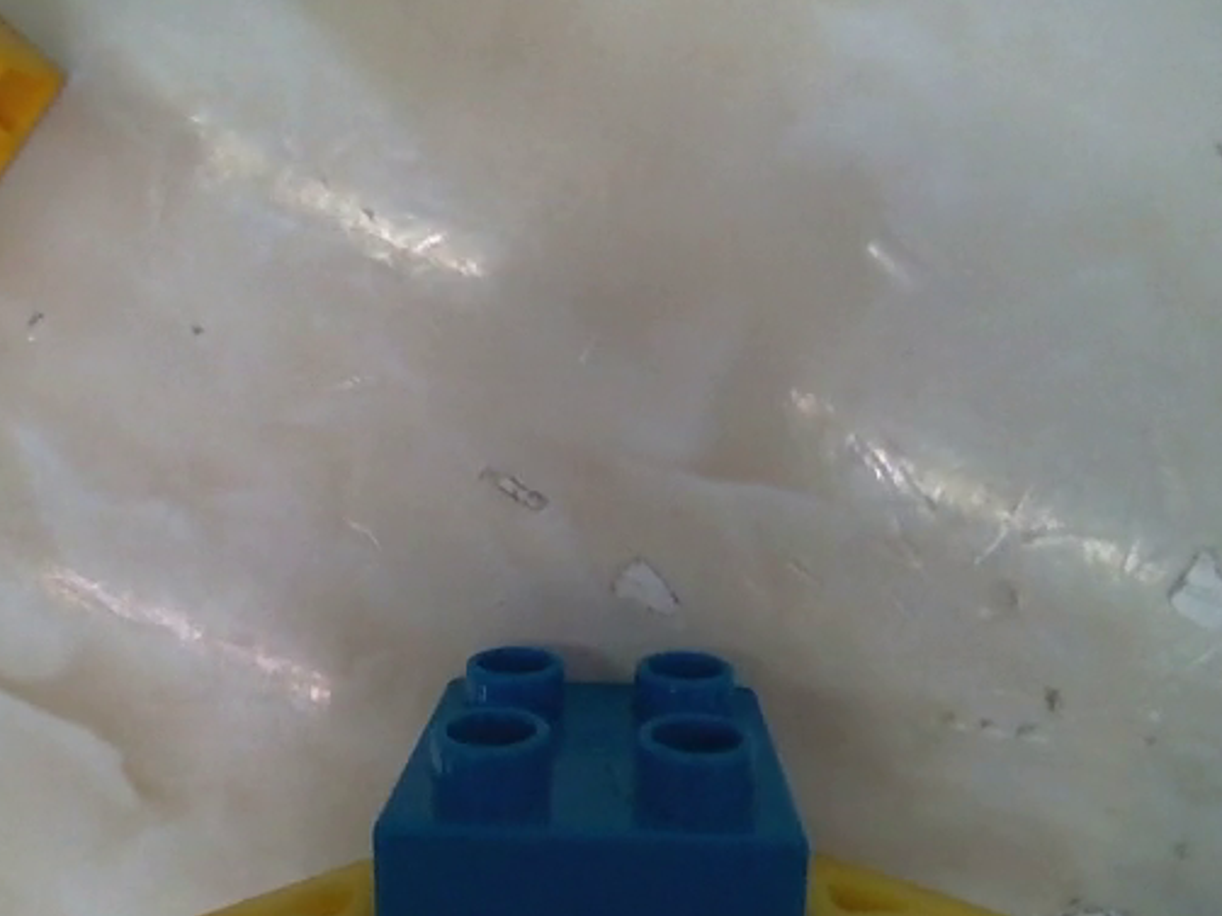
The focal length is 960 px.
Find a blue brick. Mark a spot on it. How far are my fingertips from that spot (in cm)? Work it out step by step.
Where the fingertips would meet: at (589, 901), depth ~ 9.3 cm
Blue brick: at (591, 856), depth ~ 7.2 cm
Forward = object depth - fingertip depth = 7.2 - 9.3 = -2.1 cm
Right of the fingertips ~ 0.0 cm
Down from the fingertips ~ -1.2 cm
Straight-line distance = sqrt(forward**2 + right**2 + down**2) = sqrt((-2.1)**2 + 0.0**2 + (-1.2)**2) = 2.4 cm
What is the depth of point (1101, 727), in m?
0.10
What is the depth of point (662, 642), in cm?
9.7
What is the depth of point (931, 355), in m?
0.09
